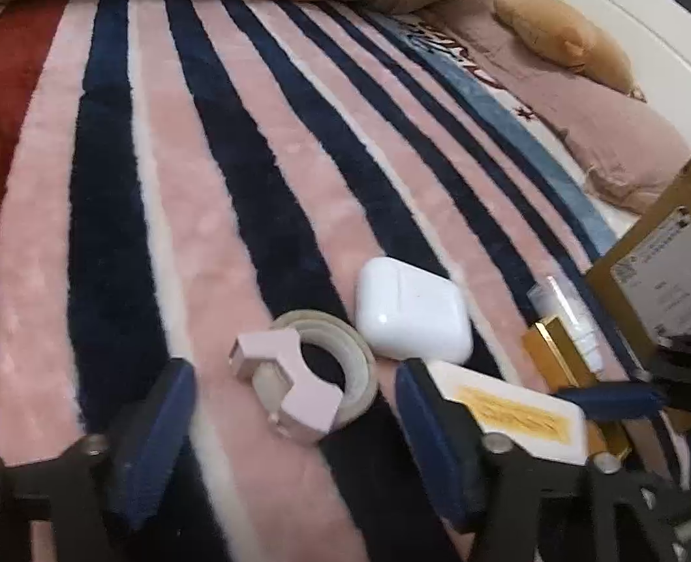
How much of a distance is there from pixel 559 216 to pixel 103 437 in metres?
0.341

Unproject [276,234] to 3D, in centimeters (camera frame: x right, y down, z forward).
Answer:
(-3.0, -2.0, 17.1)

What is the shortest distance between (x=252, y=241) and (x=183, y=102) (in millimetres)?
116

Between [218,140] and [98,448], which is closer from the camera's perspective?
[98,448]

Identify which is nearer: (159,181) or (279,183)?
(159,181)

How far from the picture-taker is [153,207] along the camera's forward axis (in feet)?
0.504

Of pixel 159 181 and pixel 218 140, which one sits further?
pixel 218 140

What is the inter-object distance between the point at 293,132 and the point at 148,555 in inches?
8.73

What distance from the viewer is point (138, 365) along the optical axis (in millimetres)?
114

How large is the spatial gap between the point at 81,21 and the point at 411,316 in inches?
14.09

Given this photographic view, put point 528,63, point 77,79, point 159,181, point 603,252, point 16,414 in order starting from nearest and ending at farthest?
1. point 16,414
2. point 159,181
3. point 77,79
4. point 603,252
5. point 528,63

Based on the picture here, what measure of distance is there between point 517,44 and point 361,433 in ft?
1.956

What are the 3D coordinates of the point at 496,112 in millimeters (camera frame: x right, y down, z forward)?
(176, -187, 404)

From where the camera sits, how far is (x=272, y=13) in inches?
14.65

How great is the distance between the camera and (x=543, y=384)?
18.3cm

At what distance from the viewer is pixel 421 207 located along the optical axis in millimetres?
227

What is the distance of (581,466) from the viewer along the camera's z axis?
0.074m

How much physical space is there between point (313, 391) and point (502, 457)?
0.058 meters

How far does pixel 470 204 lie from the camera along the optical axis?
0.250m

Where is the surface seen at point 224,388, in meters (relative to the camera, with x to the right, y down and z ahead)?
(-0.039, 0.035, 0.122)

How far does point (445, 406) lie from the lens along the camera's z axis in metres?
0.098

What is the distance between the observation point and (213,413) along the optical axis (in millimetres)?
115

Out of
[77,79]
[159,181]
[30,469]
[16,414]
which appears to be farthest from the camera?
[77,79]
